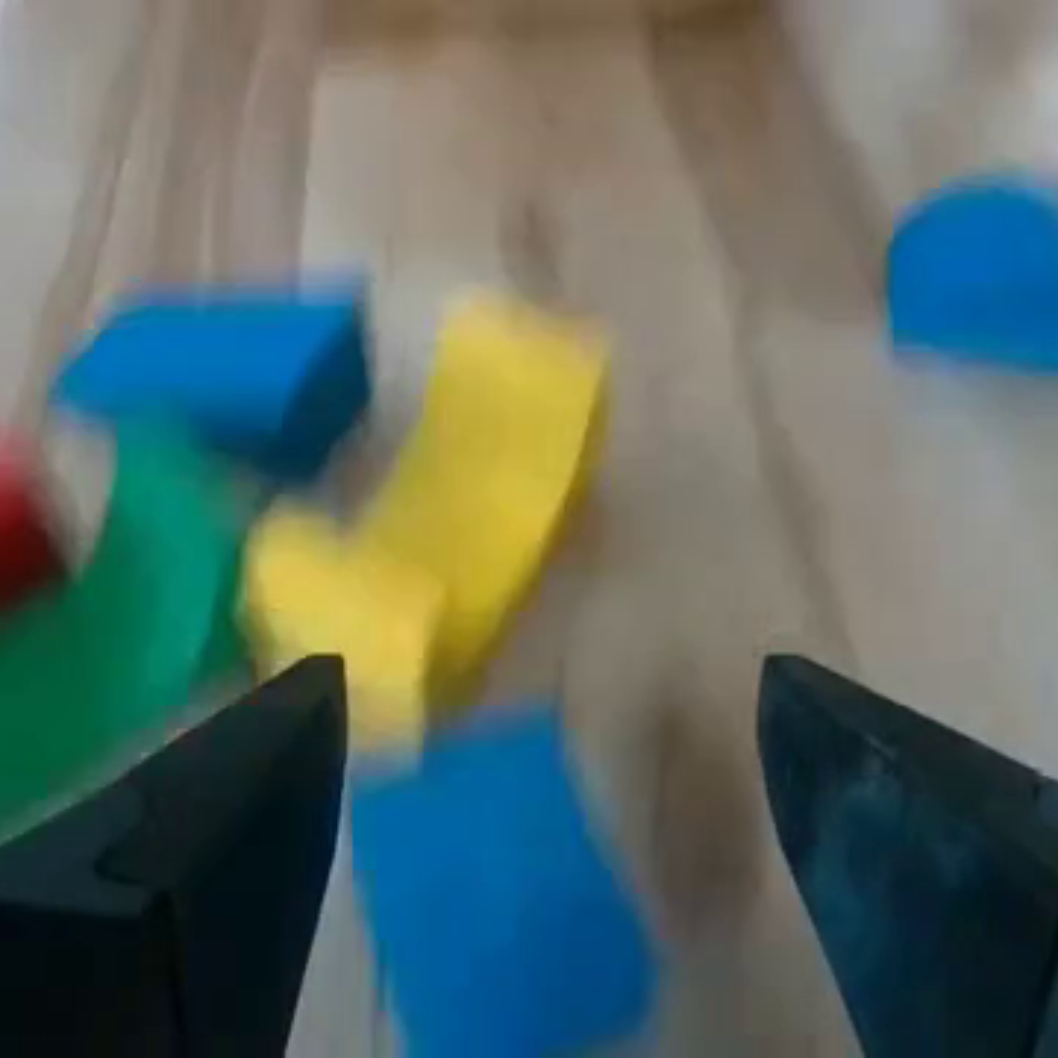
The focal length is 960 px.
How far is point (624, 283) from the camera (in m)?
0.201
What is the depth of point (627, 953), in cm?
10.9
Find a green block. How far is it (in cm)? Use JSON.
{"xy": [33, 662], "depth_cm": 14.0}
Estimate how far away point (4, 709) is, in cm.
13.6
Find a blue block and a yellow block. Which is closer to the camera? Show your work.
Blue block: pixel (486, 880), depth ≈ 11.4 cm
Yellow block: pixel (445, 530), depth ≈ 14.6 cm
Comparison: 11.4 < 14.6
Closer: blue block
